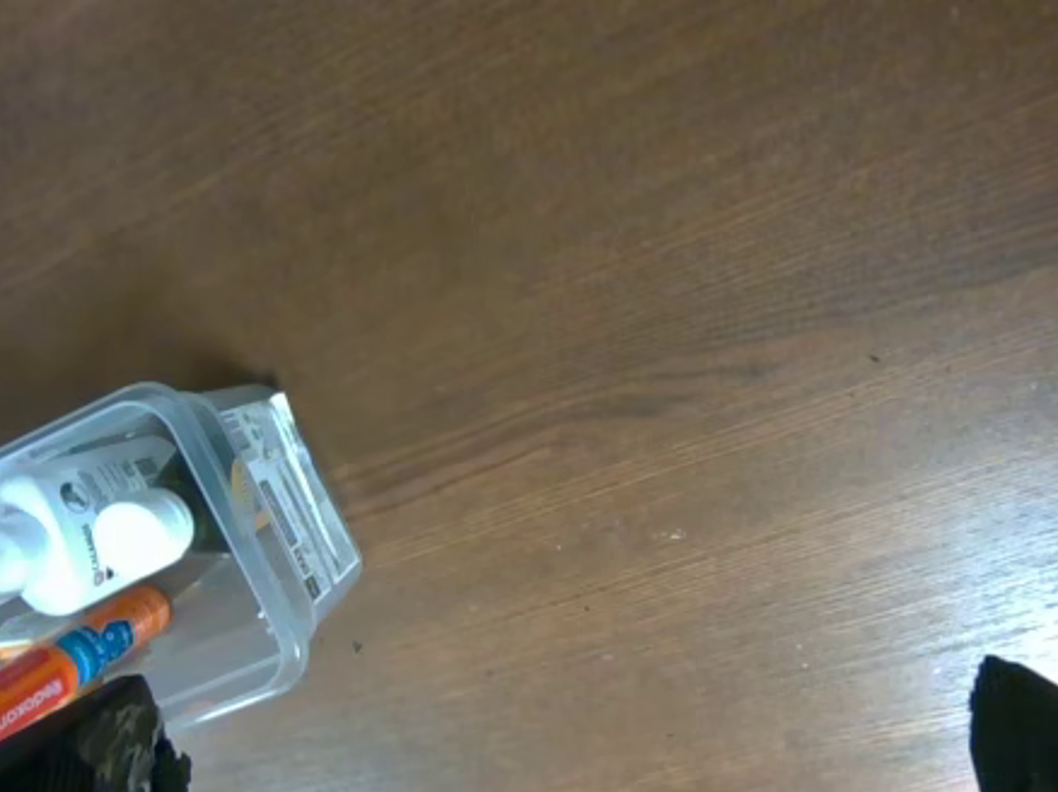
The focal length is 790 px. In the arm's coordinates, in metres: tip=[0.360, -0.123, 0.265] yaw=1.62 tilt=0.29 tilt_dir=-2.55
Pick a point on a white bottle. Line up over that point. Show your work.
White bottle: at (27, 554)
Where the gripper would land: (629, 403)
Error right in the picture: about -0.225 m
Error up in the picture: about -0.050 m
Picture right, in the arm's axes = (cos(yaw), sin(yaw)) = (cos(1.62), sin(1.62)) = (-0.049, 0.999)
Picture up, in the arm's axes = (-sin(yaw), cos(yaw)) = (-0.999, -0.049)
Move = error right * picture right + error up * picture up = -0.225 * (-0.049, 0.999) + (-0.050) * (-0.999, -0.049) = (0.061, -0.222) m
Target = tip + move = (0.360, -0.123) + (0.061, -0.222) = (0.421, -0.345) m
Distance to move = sqrt(0.061^2 + (-0.222)^2) = 0.230 m
Lined up already (within 0.02 m)? 0.230 >= 0.02, so no
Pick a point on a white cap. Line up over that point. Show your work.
White cap: at (146, 527)
Where the gripper would land: (629, 403)
Error right in the picture: about -0.170 m
Error up in the picture: about -0.036 m
Picture right, in the arm's axes = (cos(yaw), sin(yaw)) = (cos(1.62), sin(1.62)) = (-0.049, 0.999)
Picture up, in the arm's axes = (-sin(yaw), cos(yaw)) = (-0.999, -0.049)
Move = error right * picture right + error up * picture up = -0.170 * (-0.049, 0.999) + (-0.036) * (-0.999, -0.049) = (0.044, -0.168) m
Target = tip + move = (0.360, -0.123) + (0.044, -0.168) = (0.404, -0.291) m
Distance to move = sqrt(0.044^2 + (-0.168)^2) = 0.174 m
Lined up already (within 0.02 m)? 0.174 >= 0.02, so no
